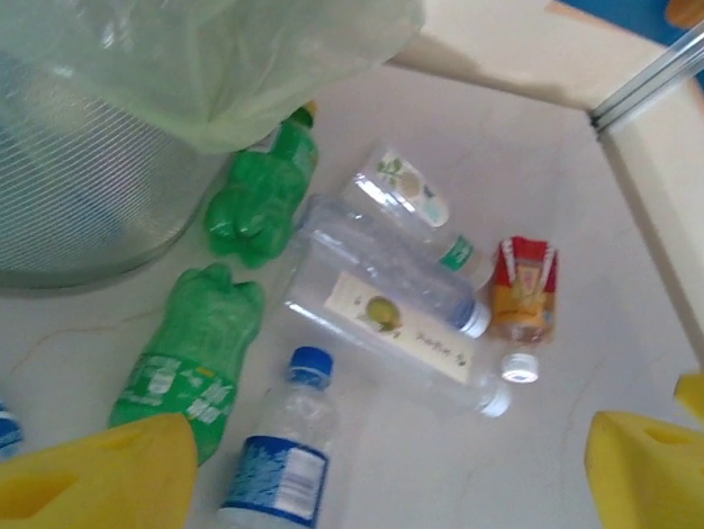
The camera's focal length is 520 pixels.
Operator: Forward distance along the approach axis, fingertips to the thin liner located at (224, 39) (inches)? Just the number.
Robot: 3.6
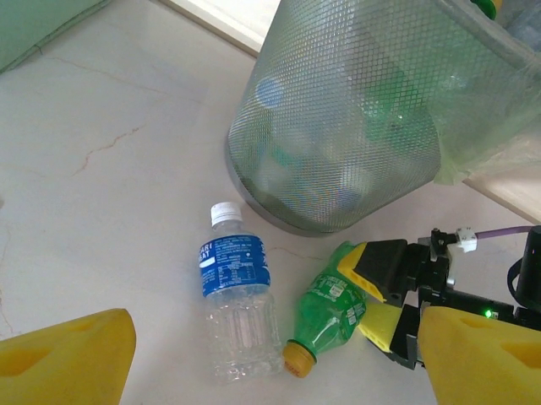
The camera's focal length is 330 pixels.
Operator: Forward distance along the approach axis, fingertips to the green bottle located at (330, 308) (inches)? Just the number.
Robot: 6.7
